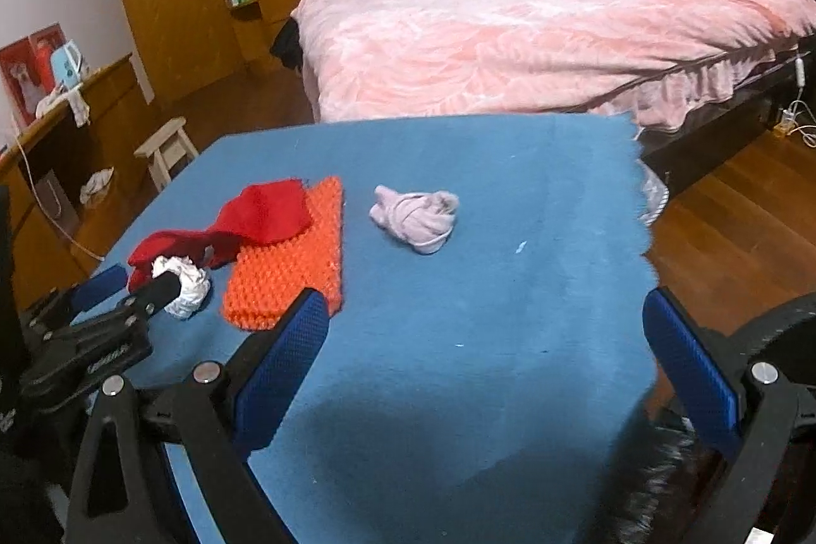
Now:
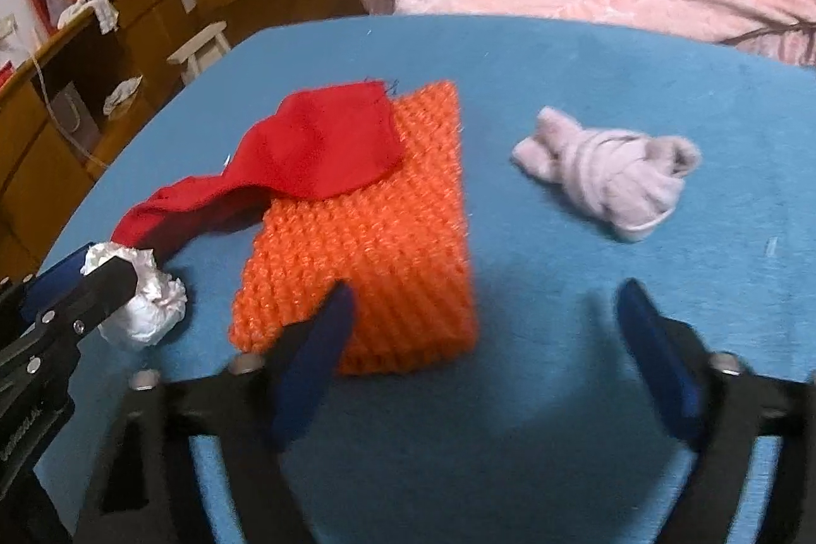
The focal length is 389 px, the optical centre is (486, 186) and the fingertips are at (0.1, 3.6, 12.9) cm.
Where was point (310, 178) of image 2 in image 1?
[261, 233]
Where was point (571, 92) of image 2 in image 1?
[416, 170]
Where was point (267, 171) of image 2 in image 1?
[237, 226]
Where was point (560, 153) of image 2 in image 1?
[385, 210]
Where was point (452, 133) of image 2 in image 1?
[335, 206]
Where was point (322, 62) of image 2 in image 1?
[266, 166]
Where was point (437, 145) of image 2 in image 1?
[327, 212]
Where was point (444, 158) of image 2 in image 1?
[330, 219]
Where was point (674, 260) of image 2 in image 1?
[452, 260]
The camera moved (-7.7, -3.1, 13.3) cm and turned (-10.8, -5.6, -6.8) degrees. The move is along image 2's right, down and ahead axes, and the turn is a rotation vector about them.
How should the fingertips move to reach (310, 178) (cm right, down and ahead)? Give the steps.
Match in image 1: (261, 233)
Lens distortion: too large to triangulate
Depth by eye ≈ 15.9 cm
Right of the camera ≈ -7.8 cm
Down from the camera ≈ -0.3 cm
From the fingertips = (right, down, depth) − fingertips = (-7.8, -0.3, 15.9) − (0.1, 3.6, 12.9) = (-7.9, -3.9, 3.0) cm
Would the fingertips close on that exact spot? no
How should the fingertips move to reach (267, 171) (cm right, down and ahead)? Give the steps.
Match in image 1: (237, 226)
Lens distortion: too large to triangulate
Depth by eye ≈ 14.8 cm
Right of the camera ≈ -9.4 cm
Down from the camera ≈ -0.6 cm
From the fingertips = (right, down, depth) − fingertips = (-9.4, -0.6, 14.8) − (0.1, 3.6, 12.9) = (-9.5, -4.2, 1.9) cm
Would the fingertips close on that exact spot? no
